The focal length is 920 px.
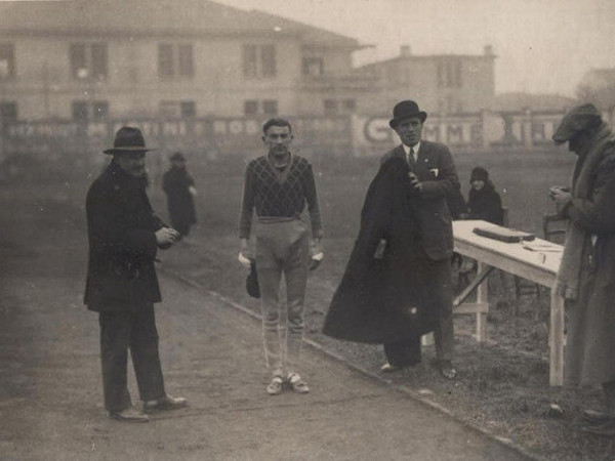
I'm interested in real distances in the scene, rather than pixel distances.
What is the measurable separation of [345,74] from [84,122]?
59.8 ft

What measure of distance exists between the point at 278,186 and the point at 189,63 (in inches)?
1669

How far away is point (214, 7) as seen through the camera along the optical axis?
5041cm

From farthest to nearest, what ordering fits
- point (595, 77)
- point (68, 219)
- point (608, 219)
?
point (595, 77) → point (68, 219) → point (608, 219)

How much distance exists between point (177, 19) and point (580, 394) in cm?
4449

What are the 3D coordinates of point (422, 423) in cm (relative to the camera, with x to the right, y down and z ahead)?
(76, 128, 608)

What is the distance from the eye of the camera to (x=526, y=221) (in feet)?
64.7

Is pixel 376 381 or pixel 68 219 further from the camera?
pixel 68 219

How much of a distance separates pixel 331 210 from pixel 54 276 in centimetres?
1133

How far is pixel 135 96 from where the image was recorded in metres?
47.4

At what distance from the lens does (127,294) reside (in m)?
6.18

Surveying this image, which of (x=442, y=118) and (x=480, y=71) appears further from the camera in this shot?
(x=480, y=71)

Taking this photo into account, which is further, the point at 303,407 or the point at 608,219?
the point at 303,407

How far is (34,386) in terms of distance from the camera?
7215 mm

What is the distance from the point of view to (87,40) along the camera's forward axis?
4750 centimetres

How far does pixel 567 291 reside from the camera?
5.72 metres

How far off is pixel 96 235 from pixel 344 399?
2.15 meters

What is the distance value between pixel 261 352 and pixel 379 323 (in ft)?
4.70

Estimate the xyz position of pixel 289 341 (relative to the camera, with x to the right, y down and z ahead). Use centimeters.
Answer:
(-14, 86, 713)

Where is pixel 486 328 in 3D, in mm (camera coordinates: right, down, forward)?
(1751, 958, 9000)

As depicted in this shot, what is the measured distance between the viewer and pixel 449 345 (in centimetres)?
745

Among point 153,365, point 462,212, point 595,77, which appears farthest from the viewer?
point 595,77

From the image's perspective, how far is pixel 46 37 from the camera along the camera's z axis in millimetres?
47031
